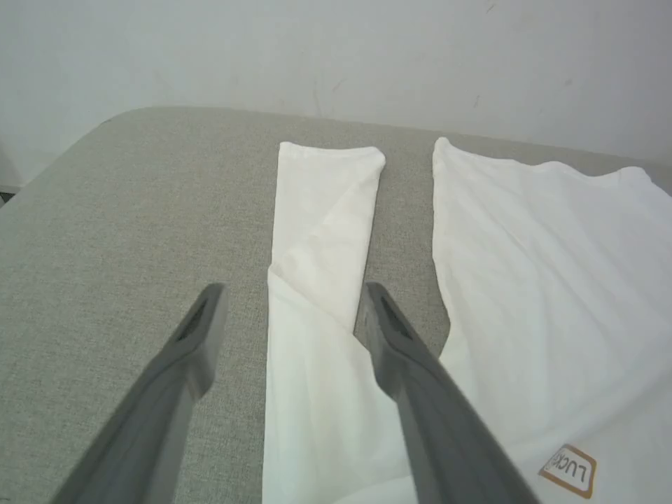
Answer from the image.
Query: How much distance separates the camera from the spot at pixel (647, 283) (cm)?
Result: 26.7 centimetres
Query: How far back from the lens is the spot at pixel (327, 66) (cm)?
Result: 54.9 centimetres
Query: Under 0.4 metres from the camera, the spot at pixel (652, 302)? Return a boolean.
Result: true
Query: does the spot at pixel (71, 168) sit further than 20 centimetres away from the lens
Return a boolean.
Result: true
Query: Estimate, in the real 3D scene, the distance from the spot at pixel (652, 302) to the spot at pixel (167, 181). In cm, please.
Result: 41.2 centimetres
